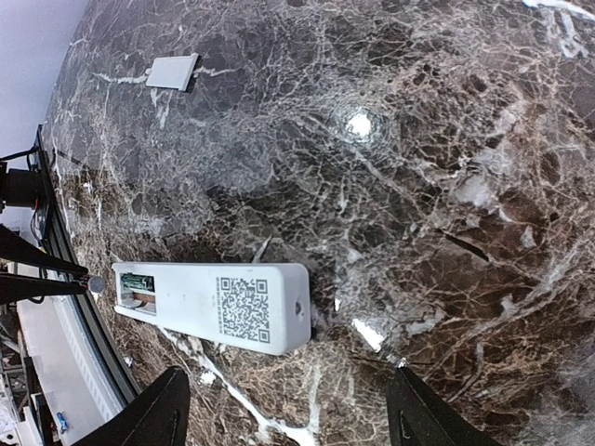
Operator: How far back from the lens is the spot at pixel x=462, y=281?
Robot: 9.7 cm
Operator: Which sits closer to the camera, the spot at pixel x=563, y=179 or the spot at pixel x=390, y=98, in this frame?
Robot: The spot at pixel x=563, y=179
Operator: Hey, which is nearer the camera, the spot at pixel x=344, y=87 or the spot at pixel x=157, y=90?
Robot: The spot at pixel x=344, y=87
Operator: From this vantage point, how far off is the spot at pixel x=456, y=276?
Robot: 9.8 cm
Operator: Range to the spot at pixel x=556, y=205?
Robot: 7.8 cm
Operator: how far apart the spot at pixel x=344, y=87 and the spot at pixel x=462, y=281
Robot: 8.9 cm
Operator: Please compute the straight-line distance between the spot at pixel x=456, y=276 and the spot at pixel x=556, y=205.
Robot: 4.3 cm
